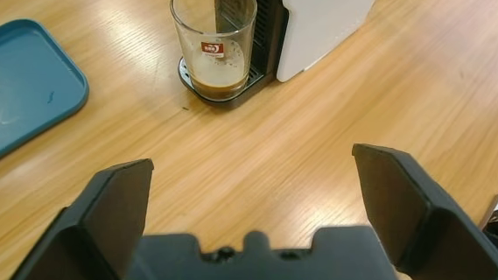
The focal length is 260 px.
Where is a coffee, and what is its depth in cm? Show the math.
Position in the image: (219, 78)
Edge pixels: (192, 77), (245, 65)
Size in the image = sqrt((245 - 192)^2 + (77 - 65)^2) = 54 px
True size ≈ 5.5 cm
Distance = focal length * true size / size in the image = 260 * 5.5 / 54 = 26.5 cm
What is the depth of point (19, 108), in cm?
28.7
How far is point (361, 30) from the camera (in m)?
0.377
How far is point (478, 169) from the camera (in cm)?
30.7
